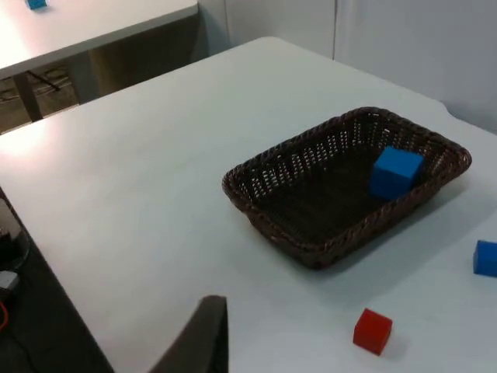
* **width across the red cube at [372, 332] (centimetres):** 3
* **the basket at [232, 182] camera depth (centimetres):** 61
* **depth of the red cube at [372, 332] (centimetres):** 46
